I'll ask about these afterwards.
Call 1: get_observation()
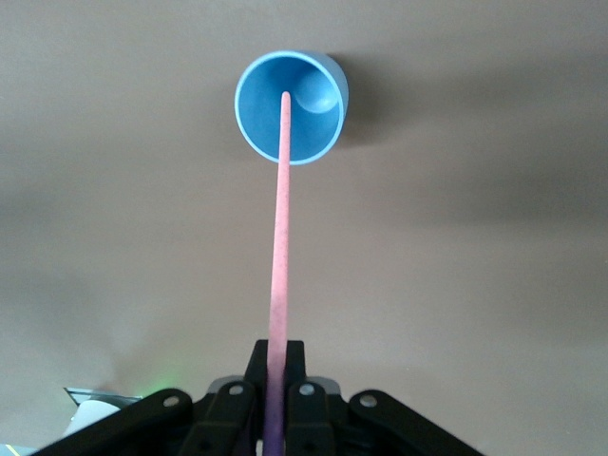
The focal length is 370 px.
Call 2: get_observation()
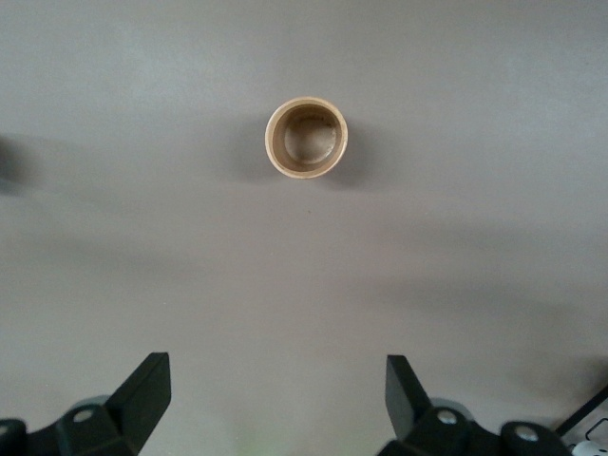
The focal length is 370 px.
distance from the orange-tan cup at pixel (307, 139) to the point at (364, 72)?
About 10.9 cm
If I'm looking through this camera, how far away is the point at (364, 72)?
About 46.2 cm
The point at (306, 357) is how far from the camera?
About 56.7 cm
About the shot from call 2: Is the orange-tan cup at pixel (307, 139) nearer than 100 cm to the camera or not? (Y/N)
Y
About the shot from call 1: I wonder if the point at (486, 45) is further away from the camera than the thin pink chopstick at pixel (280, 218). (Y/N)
Y
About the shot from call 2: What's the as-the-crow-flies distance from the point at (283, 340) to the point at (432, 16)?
About 48.3 cm
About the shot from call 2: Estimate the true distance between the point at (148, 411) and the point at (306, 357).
About 46.1 cm
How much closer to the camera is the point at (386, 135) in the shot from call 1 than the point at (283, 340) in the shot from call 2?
20.7 cm
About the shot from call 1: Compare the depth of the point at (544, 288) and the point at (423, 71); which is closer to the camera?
The point at (423, 71)
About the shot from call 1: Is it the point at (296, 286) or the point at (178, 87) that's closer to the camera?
The point at (178, 87)
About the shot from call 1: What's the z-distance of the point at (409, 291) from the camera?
About 43.8 cm
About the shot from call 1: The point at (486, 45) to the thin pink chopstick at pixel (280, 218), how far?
About 25.1 cm
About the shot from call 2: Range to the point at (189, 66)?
About 47.2 cm
